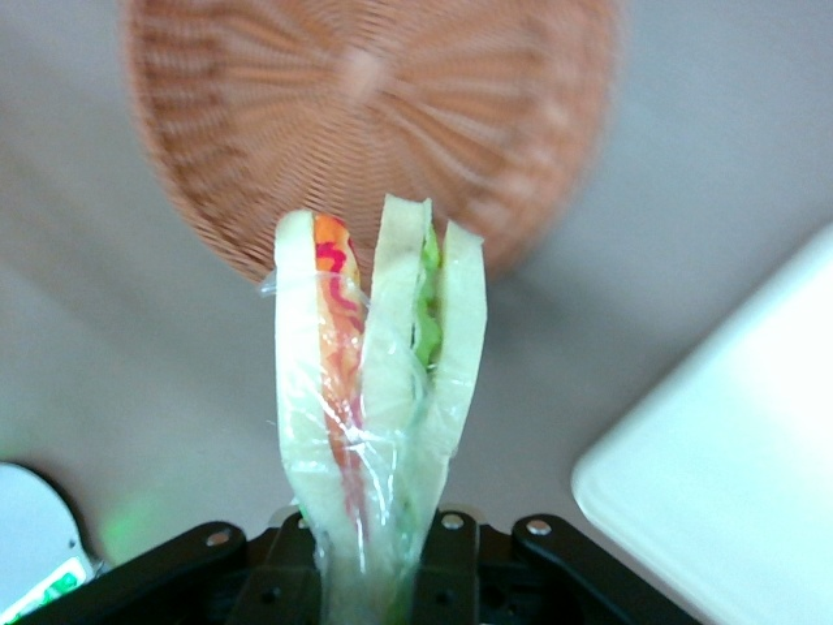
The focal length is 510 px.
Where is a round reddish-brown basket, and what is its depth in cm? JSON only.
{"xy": [279, 107], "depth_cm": 34.1}
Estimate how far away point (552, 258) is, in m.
0.333
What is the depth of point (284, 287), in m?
0.116
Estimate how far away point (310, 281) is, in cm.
11.6
